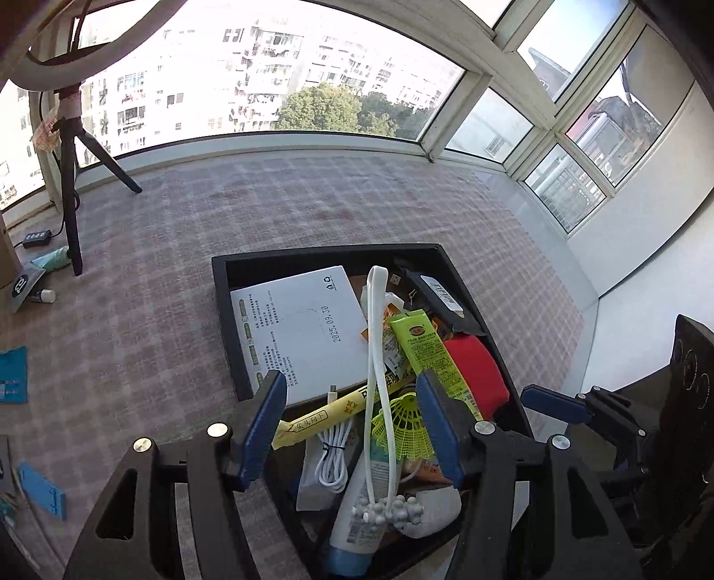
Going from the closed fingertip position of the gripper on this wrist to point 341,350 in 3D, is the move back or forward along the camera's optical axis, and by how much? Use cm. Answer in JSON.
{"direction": "forward", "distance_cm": 11.2}

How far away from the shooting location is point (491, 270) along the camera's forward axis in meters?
0.520

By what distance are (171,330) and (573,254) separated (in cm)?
144.2

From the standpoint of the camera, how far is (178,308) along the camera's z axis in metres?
0.252

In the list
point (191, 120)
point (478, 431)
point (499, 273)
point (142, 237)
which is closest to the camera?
point (478, 431)

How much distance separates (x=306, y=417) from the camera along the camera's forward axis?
0.624 feet

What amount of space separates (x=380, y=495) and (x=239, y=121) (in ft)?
1.899

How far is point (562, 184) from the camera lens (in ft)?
3.069

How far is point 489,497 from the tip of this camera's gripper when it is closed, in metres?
0.090

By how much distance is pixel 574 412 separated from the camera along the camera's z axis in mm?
133

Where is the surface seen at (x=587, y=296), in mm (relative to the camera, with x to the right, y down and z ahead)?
(930, -25, 795)

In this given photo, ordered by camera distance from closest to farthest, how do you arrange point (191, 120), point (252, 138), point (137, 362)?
point (137, 362) → point (191, 120) → point (252, 138)

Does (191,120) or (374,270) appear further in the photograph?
(191,120)

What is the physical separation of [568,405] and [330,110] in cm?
61.5

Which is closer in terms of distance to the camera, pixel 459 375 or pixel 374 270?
pixel 459 375

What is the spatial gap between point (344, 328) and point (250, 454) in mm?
187

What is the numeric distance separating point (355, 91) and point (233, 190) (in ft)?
1.131

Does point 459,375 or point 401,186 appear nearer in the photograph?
point 459,375

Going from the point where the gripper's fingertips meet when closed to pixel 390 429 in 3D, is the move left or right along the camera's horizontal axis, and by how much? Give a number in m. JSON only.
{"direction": "right", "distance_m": 0.026}

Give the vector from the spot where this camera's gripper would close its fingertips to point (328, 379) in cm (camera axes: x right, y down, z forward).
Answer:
(-2.0, 3.1, 9.7)

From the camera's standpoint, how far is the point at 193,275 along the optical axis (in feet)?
0.910

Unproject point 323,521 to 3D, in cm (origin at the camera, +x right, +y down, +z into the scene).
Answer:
(-2.6, 19.7, 18.8)

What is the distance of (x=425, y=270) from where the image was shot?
39.1 centimetres

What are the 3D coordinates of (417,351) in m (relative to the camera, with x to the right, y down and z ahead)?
(0.058, 0.043, 0.239)

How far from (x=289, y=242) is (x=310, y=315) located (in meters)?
0.145

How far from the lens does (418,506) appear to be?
6.05 inches

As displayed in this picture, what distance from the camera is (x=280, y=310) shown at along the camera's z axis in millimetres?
249
